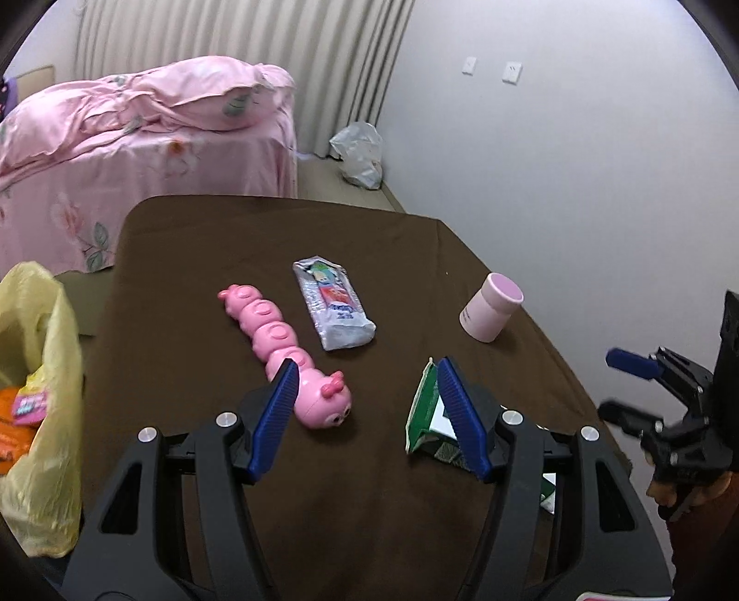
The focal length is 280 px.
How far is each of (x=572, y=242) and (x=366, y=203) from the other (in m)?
1.231

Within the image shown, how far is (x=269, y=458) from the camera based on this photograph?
2.80 inches

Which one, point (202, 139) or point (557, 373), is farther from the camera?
point (202, 139)

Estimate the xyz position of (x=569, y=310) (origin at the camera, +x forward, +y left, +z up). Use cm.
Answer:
(64.1, -56.5, -4.2)

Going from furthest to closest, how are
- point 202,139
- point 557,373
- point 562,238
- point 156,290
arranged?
point 562,238
point 202,139
point 557,373
point 156,290

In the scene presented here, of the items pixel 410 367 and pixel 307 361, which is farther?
pixel 410 367

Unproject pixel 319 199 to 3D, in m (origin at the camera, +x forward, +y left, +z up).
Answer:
(1.537, 0.262, 0.547)

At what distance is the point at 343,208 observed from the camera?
448mm

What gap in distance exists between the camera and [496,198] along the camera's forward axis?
907 mm

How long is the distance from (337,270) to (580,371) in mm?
719

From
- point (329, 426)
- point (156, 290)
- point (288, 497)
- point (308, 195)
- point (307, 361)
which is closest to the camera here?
point (288, 497)

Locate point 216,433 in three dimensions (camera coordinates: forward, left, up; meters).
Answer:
(0.064, 0.042, -0.039)

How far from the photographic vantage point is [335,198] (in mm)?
1593

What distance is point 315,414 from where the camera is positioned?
0.159 metres

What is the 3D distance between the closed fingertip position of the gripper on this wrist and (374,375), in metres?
0.102

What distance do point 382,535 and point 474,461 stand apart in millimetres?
123

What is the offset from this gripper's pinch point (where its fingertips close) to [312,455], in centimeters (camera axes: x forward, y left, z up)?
(3.1, 3.5, -6.9)

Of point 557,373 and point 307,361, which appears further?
point 557,373

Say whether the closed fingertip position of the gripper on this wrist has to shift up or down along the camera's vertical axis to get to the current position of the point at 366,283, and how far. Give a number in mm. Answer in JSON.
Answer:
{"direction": "up", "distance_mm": 48}

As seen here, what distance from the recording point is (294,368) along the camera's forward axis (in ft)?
0.360

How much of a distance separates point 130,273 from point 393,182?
1721mm

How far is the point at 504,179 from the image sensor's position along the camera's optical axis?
0.856m

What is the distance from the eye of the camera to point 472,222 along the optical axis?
1.050 metres

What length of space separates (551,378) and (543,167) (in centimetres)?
70.5

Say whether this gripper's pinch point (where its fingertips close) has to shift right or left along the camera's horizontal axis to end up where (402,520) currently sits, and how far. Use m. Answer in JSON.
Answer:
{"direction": "right", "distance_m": 0.024}

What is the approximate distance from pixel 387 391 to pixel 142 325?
0.213m

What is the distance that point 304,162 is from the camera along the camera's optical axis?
1.950 metres
